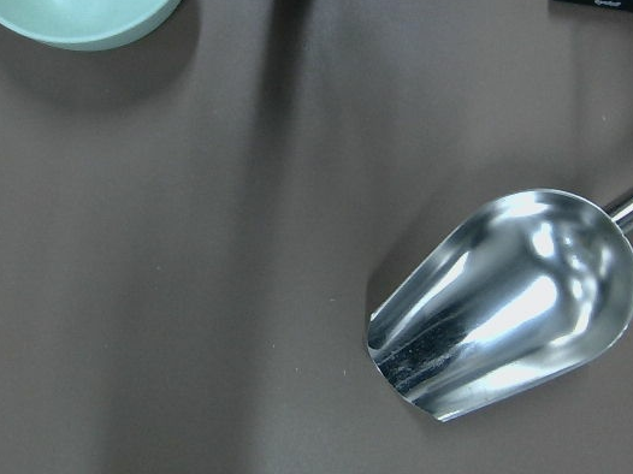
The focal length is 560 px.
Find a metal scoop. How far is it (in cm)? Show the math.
Location: (513, 307)
Edge pixels: (371, 357), (629, 242)
Size in the image = sqrt((629 - 371)^2 + (357 - 242)^2) = 282 px
True size: about 15.3 cm
Distance = focal length * true size / size in the image = 560 * 15.3 / 282 = 30.4 cm
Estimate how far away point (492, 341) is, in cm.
31.6
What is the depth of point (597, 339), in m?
0.307
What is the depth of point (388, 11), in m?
0.358
